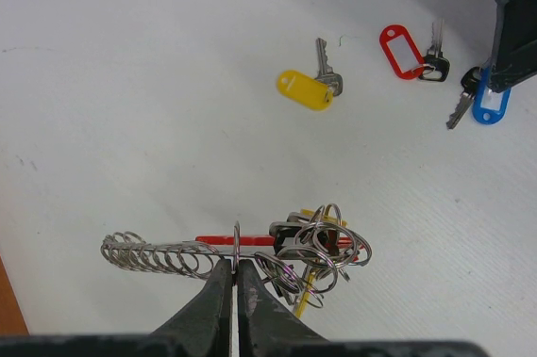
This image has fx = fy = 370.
Q1. From the camera's view, to catch the blue-tagged key at 490,105 before it topples sideways into the red-tagged key at 406,58, put the support on its right or left side?
A1. Left

Q2. Placing cropped thumbnails of the red-tagged key at 406,58 and the yellow tag at 294,86 side by side in their original left-to-right order, which would be at the right end, the red-tagged key at 406,58 or the yellow tag at 294,86?
A2. The red-tagged key

Q3. Is the blue-tagged key at 490,105 closer to the image's right edge than to its left edge?
A3. Yes

